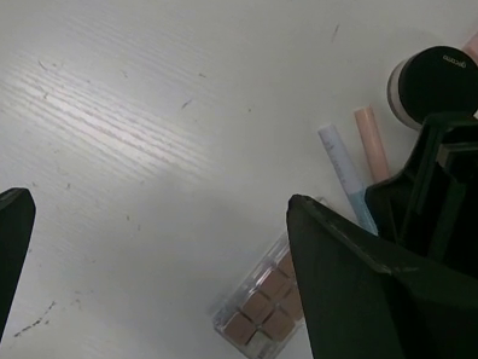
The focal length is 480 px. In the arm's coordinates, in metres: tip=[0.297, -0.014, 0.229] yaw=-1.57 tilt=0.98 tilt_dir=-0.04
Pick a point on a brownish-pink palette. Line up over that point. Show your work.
Brownish-pink palette: pixel (261, 317)
Going straight down, the gripper lands at: (151, 198)
Gap right in the picture ≈ 0.082 m
Gap up in the picture ≈ -0.087 m
Picture right, in the arm's axes = (cos(yaw), sin(yaw)) = (cos(-1.57), sin(-1.57)) = (0.001, -1.000)
Picture up, in the arm's axes = (-sin(yaw), cos(yaw)) = (1.000, 0.001)
Move = gap right × picture right + gap up × picture up = 0.082 × (0.001, -1.000) + (-0.087) × (1.000, 0.001) = (-0.087, -0.082) m
Target = tip + move = (0.297, -0.014) + (-0.087, -0.082) = (0.210, -0.096) m
Length of the move = √((-0.087)² + (-0.082)²) = 0.120 m
Lined up already (within 0.02 m)? 0.120 ≥ 0.02, so no
